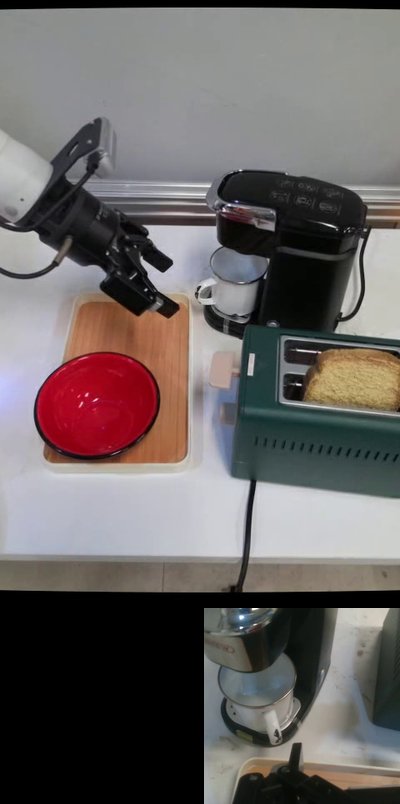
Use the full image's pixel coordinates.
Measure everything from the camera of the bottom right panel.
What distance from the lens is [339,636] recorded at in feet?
1.49

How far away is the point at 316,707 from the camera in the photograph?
38.1 centimetres

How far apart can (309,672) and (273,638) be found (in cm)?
12.2

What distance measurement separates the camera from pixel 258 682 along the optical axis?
0.947 ft

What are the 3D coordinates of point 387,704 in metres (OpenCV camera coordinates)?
(0.109, -0.002, 0.311)

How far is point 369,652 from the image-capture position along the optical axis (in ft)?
1.44

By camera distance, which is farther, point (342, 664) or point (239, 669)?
point (342, 664)

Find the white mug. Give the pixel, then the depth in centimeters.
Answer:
(261, 703), 27.2 centimeters

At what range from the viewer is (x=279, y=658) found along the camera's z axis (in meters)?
0.29

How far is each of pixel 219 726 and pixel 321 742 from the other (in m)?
0.15

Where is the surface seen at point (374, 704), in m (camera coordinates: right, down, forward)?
(0.109, -0.003, 0.367)

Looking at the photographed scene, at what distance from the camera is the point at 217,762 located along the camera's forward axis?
334 mm

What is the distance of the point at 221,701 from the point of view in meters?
0.38

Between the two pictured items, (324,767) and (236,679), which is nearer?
(236,679)

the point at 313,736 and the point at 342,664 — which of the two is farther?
the point at 342,664

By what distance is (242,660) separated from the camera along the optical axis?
0.666ft

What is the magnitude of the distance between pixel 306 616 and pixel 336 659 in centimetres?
19.3

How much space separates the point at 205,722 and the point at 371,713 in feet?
0.81
